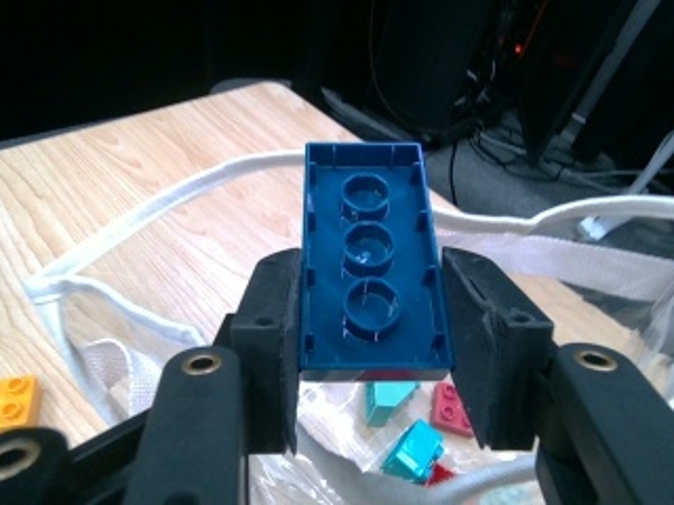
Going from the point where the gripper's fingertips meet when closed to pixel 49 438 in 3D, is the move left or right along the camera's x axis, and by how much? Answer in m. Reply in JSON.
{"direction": "left", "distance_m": 0.043}

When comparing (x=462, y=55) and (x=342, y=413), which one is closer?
(x=342, y=413)

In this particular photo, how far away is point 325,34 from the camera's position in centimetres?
150.8

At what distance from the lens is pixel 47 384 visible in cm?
30.0

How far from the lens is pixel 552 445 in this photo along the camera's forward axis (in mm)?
69

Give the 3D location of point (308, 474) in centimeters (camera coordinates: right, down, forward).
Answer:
(-1.8, 14.0, 28.6)

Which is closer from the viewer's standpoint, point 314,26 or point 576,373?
point 576,373

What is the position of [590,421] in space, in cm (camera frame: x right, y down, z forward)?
(3.1, 2.1, 5.6)

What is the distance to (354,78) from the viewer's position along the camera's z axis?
64.74 inches

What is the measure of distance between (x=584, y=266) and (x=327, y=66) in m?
1.523

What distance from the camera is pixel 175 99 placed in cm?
145.9

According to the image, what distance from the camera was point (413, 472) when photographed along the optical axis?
0.886 feet

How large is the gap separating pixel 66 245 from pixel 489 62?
1.770 metres

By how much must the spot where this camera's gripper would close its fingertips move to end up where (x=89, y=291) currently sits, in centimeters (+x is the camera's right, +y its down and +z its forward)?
(-11.0, 0.9, 7.4)

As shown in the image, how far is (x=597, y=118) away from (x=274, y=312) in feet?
7.009

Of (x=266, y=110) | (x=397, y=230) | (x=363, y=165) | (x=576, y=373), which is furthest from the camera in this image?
(x=266, y=110)

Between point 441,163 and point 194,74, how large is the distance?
0.936 metres

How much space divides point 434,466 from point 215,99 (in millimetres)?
488

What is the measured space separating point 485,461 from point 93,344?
26.0cm

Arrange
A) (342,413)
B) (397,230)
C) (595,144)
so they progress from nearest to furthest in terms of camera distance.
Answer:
(397,230), (342,413), (595,144)

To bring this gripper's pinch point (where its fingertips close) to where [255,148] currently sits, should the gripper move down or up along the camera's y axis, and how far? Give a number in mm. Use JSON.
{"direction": "up", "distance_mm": 125}

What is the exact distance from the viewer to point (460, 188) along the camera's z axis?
1679mm

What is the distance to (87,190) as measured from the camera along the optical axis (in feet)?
1.409

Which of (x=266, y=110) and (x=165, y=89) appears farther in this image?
(x=165, y=89)

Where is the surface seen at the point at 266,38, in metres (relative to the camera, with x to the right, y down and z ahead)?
(-0.237, -0.717, 1.530)

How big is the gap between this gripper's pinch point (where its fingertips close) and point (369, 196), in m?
0.027

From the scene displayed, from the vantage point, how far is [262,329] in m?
0.071
